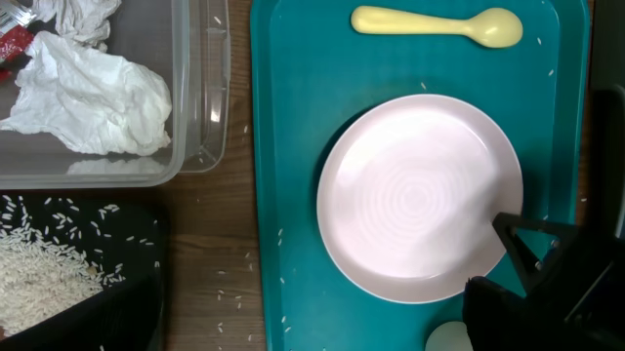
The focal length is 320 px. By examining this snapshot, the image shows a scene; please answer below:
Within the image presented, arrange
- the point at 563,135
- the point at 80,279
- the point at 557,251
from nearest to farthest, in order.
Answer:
the point at 557,251, the point at 80,279, the point at 563,135

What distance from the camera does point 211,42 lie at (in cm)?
26.1

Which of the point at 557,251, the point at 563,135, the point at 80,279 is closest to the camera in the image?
the point at 557,251

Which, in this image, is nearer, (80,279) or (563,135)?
(80,279)

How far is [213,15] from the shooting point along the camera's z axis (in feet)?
0.85

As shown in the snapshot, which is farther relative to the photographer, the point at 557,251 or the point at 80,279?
the point at 80,279

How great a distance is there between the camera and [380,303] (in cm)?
30.9

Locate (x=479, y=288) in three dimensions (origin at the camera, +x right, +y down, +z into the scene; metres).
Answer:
(0.046, 0.031, 0.088)

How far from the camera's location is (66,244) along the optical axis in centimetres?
26.8

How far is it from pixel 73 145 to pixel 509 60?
38.5cm

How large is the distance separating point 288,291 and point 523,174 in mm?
256

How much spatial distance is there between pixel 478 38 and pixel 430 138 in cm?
9.8

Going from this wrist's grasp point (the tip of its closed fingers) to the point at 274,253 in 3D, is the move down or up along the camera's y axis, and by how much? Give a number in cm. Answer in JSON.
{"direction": "down", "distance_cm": 3.6}

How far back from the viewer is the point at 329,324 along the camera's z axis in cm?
30.6

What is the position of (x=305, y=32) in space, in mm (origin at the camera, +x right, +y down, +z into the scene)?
(-7, -123, 271)

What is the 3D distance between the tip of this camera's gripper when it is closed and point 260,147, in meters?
0.19

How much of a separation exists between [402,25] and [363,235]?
0.19 meters

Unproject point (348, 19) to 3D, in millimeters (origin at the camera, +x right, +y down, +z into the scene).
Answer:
(30, -136, 274)

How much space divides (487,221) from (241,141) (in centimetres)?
24.9

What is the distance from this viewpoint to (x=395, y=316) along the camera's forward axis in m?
0.31

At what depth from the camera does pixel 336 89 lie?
280 millimetres

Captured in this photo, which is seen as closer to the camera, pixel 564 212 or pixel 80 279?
pixel 80 279

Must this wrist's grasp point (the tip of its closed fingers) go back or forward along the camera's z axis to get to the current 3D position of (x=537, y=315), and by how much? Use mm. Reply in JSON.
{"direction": "back", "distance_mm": 27}

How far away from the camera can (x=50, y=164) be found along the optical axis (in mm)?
251

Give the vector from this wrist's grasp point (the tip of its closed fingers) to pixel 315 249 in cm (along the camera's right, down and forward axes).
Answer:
(0.3, 3.4, 20.0)

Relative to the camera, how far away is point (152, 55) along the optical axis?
25.8 cm

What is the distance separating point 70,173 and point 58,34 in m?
0.10
